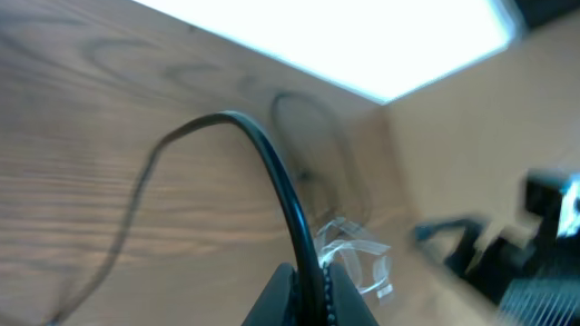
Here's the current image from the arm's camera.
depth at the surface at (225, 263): 479 millimeters
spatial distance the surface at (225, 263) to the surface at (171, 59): 293 millimeters
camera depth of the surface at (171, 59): 521 millimeters
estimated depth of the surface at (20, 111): 364 millimeters
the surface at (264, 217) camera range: 555 millimeters
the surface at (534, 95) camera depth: 796 millimeters
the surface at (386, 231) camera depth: 812 millimeters
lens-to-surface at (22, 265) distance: 329 millimeters
